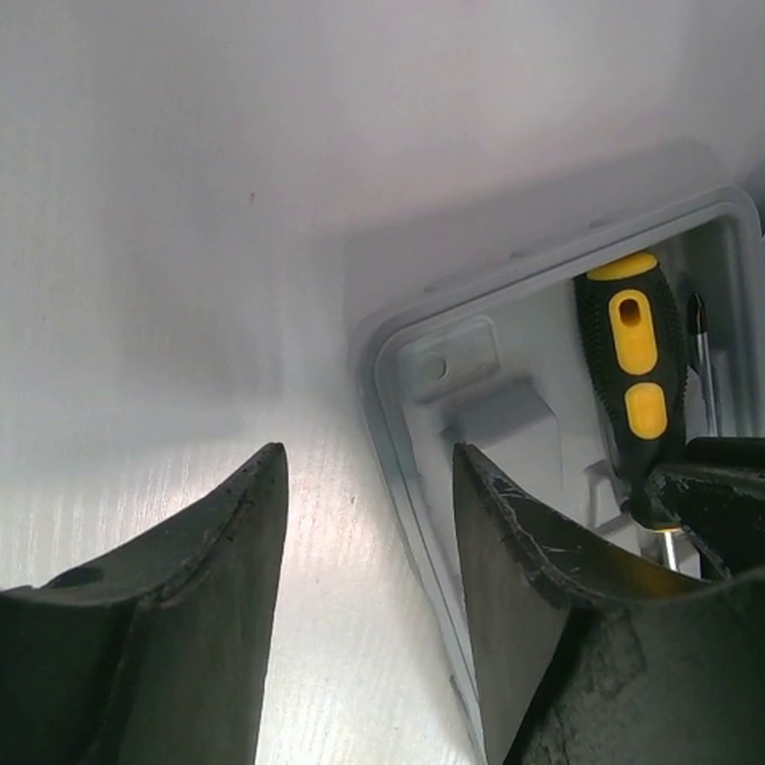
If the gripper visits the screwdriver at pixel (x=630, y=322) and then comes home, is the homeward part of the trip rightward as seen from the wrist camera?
no
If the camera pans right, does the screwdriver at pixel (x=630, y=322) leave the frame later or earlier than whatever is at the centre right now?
later
